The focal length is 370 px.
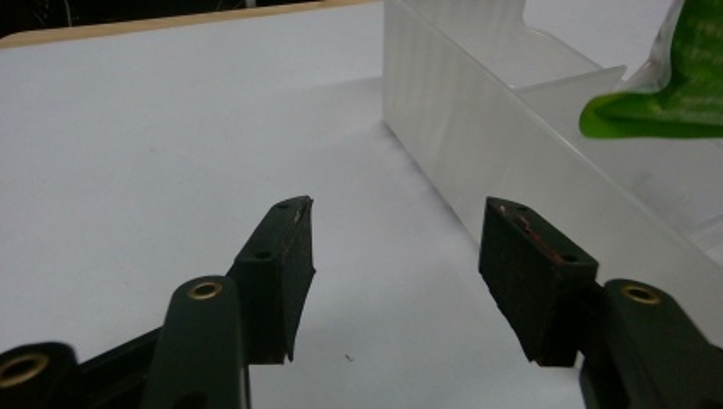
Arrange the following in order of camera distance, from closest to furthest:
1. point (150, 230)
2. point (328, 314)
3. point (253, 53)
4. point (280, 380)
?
point (280, 380) → point (328, 314) → point (150, 230) → point (253, 53)

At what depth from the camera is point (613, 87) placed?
0.772ft

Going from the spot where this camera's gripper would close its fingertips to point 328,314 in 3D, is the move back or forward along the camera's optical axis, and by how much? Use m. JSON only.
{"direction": "forward", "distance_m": 0.064}

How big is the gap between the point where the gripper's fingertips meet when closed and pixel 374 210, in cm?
10.8

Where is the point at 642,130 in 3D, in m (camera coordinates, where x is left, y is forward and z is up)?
(-0.116, 0.152, 0.031)

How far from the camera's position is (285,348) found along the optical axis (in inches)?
2.87

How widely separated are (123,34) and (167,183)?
209mm

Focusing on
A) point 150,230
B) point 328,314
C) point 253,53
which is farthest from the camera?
point 253,53

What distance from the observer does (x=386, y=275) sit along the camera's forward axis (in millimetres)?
193

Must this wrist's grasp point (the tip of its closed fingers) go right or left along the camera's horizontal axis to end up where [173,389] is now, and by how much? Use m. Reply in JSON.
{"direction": "left", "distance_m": 0.034}

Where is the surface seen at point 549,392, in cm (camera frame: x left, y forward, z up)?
(-8.3, 16.1, -8.3)

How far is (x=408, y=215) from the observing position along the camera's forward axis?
0.220 meters

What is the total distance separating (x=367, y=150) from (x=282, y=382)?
0.155 meters

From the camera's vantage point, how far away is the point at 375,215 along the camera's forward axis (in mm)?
219

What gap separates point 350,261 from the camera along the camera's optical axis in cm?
19.8

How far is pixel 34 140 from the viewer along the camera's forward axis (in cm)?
24.0

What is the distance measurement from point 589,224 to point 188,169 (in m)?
0.218

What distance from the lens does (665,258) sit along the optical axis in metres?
0.108

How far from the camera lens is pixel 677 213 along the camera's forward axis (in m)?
0.219

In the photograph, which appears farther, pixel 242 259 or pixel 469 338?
pixel 469 338

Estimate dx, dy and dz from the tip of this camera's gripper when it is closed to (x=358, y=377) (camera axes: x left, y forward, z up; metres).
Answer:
(0.011, 0.047, -0.068)

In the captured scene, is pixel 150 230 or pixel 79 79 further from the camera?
pixel 79 79

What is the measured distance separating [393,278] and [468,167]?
69mm

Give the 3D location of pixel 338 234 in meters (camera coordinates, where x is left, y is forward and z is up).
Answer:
(0.013, 0.209, -0.017)

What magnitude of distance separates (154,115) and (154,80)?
0.047 m

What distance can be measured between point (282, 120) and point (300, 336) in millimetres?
162

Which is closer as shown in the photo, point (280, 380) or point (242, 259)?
point (242, 259)
